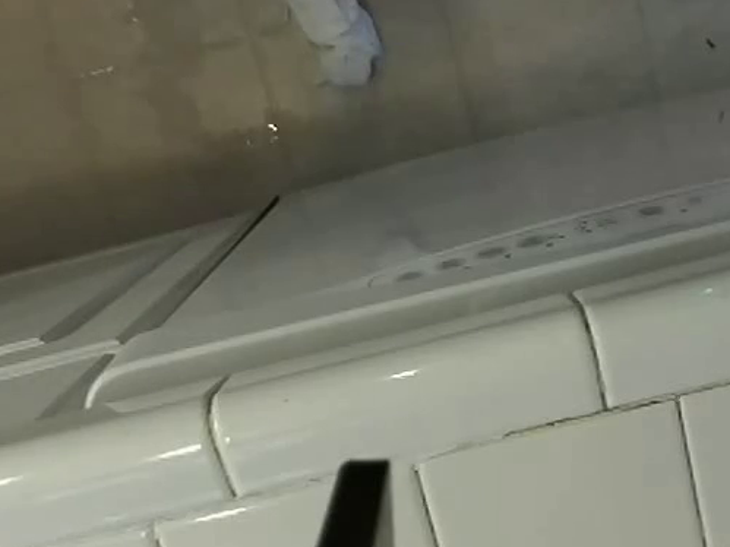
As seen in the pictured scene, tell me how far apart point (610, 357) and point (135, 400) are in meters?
0.21

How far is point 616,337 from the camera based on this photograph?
43.1 centimetres

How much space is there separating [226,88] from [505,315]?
101.0cm

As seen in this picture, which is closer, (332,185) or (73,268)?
(73,268)

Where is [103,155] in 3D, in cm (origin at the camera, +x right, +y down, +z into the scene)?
(-32.8, -14.6, 143.0)

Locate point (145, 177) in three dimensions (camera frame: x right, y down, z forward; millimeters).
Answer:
(-277, -120, 1433)

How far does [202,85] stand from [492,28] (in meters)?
0.37

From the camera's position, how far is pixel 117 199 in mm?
1441

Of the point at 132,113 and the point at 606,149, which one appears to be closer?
the point at 606,149

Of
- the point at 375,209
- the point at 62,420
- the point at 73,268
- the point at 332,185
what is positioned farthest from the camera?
the point at 332,185

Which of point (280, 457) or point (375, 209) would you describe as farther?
point (375, 209)

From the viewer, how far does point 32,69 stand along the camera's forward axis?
141.2 cm

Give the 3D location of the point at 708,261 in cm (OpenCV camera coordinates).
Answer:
(14.8, -0.6, 45.0)

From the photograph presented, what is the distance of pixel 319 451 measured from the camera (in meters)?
0.45

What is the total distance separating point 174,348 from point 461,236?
193 millimetres

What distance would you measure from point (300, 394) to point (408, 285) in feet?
0.37

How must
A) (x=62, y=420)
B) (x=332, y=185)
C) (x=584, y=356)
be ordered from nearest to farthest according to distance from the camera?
(x=584, y=356) → (x=62, y=420) → (x=332, y=185)

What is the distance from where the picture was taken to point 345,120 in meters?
1.40

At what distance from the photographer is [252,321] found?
0.55 m

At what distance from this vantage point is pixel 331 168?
1418 millimetres

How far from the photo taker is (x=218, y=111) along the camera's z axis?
1.41 meters

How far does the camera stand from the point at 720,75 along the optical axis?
1.35 m

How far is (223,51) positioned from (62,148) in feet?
0.79
